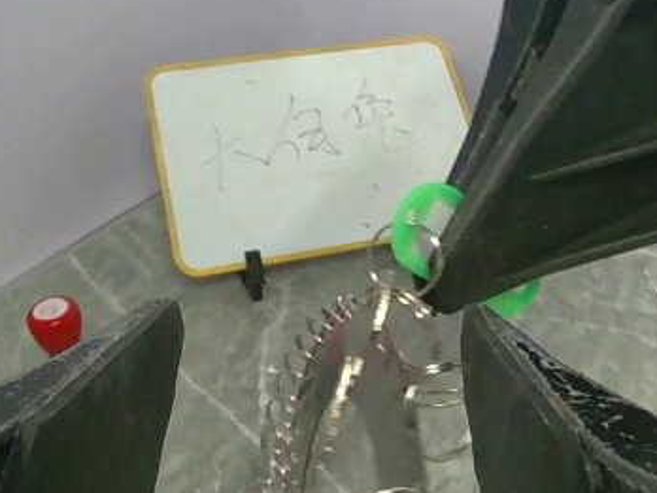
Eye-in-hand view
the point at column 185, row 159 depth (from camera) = 65.8 cm.
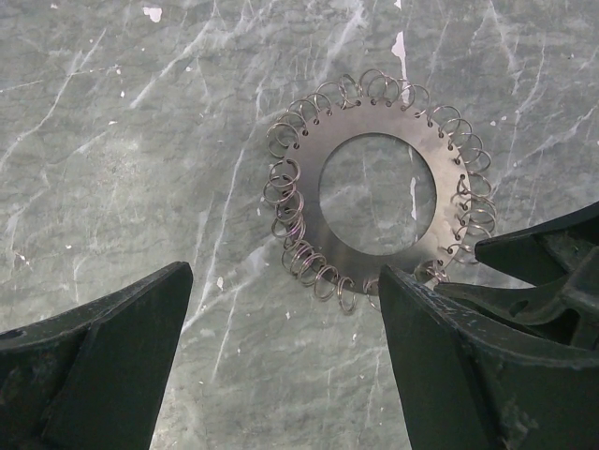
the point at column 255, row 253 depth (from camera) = 24.2 cm.
